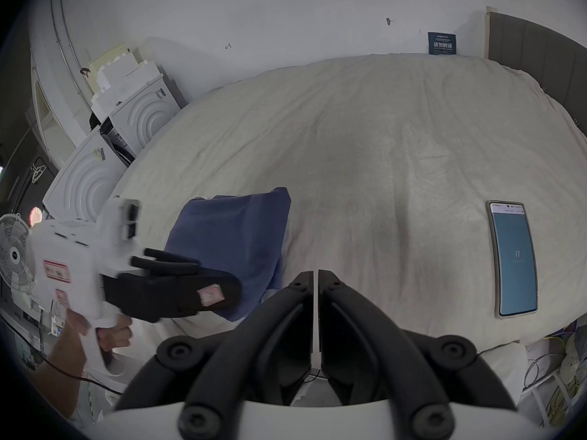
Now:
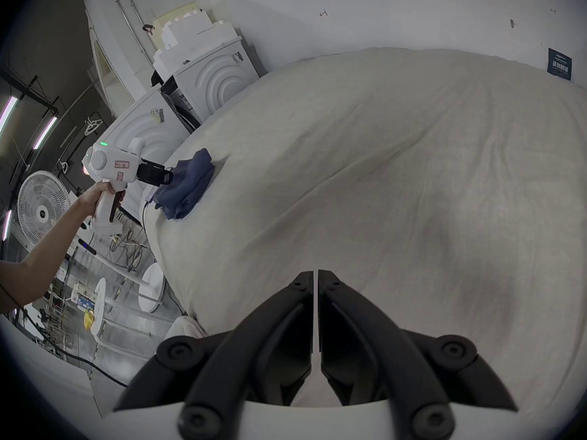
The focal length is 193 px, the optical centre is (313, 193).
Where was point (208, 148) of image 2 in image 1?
[143, 178]
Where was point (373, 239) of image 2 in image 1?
[225, 194]
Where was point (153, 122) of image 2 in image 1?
[96, 161]
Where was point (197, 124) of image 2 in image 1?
[132, 158]
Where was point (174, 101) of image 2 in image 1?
[111, 140]
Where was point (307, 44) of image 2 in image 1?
[218, 74]
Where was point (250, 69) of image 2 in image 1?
[172, 102]
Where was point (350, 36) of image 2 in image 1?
[251, 63]
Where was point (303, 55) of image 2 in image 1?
[215, 85]
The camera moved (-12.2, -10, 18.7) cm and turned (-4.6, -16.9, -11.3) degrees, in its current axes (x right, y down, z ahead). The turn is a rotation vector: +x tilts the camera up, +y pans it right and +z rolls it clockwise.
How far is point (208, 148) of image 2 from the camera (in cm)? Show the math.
In image 1: (143, 178)
Lens distortion: too large to triangulate
Depth by eye ≈ 55.9 cm
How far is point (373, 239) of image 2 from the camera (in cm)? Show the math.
In image 1: (225, 194)
Lens distortion: too large to triangulate
Depth by eye ≈ 20.0 cm
